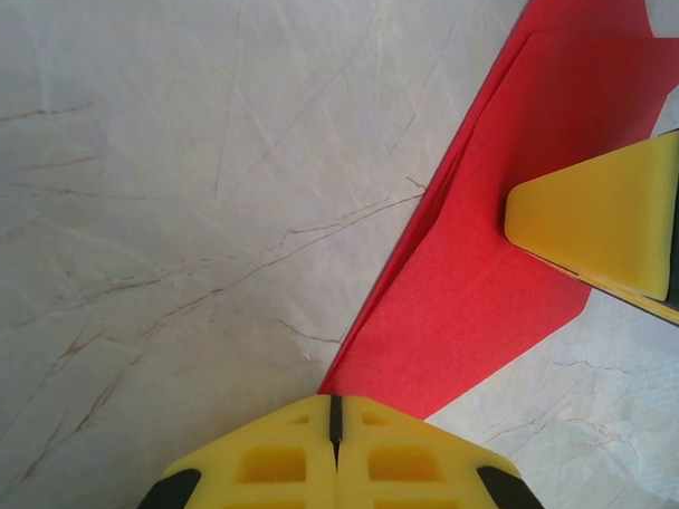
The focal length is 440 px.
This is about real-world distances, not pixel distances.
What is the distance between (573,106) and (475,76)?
4.8cm

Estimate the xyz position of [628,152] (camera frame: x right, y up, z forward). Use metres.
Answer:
(0.062, 0.022, 0.093)

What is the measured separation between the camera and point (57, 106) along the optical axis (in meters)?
0.057

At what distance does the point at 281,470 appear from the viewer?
0.233 ft

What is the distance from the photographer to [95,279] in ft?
0.207

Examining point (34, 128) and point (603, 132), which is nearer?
point (34, 128)

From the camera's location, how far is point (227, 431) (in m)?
0.081

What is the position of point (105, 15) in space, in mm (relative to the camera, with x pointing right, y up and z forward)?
(-32, 32, 58)

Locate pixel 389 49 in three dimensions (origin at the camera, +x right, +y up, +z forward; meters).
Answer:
(0.010, 0.041, 0.088)

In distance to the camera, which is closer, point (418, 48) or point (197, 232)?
point (197, 232)

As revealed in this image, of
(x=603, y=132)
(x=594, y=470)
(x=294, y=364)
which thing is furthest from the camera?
(x=594, y=470)

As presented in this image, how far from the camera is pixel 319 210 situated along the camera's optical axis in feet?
0.278

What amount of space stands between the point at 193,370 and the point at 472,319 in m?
0.078

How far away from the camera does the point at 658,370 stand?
0.235 m

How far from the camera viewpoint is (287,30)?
2.93 inches

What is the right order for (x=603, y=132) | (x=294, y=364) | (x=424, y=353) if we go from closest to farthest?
(x=294, y=364), (x=424, y=353), (x=603, y=132)

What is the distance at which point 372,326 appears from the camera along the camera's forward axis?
3.89 inches

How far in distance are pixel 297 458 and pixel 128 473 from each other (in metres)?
0.028

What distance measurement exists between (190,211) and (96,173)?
0.014 m

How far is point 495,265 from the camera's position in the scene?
12.3 centimetres

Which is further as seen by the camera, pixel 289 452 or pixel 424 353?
pixel 424 353

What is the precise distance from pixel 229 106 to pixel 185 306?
0.110 ft

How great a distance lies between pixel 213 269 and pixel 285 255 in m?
0.014
